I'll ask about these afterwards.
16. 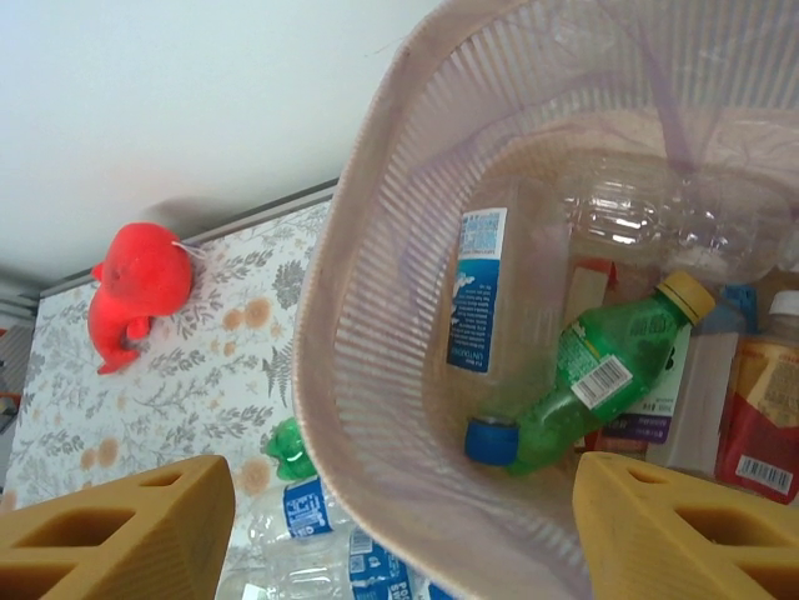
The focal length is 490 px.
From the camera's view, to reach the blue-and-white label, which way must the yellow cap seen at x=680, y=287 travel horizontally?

left

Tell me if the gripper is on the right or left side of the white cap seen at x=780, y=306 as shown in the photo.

left

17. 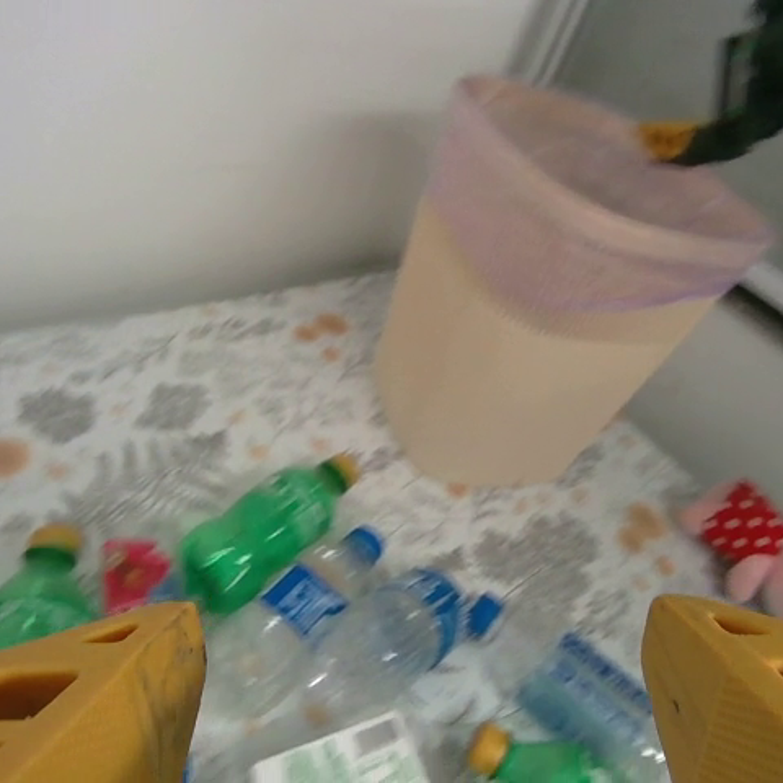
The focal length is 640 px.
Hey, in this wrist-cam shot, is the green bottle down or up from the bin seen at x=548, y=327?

down

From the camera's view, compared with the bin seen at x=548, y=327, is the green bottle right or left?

left

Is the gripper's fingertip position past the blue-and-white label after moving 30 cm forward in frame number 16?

Yes.

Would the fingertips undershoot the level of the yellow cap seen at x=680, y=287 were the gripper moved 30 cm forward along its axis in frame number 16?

No.

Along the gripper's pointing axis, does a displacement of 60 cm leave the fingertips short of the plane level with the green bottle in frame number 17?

No.

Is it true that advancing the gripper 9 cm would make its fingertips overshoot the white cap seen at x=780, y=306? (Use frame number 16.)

No.

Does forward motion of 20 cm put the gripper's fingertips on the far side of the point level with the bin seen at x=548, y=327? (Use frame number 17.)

No.

